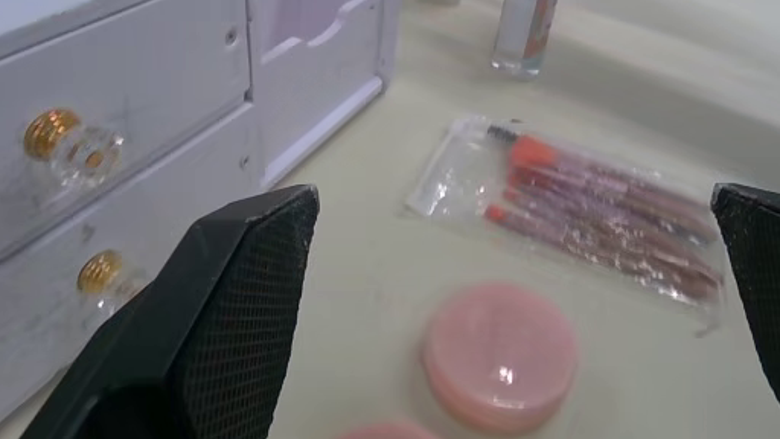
the flat pink makeup sponges aperture needed: 55 mm
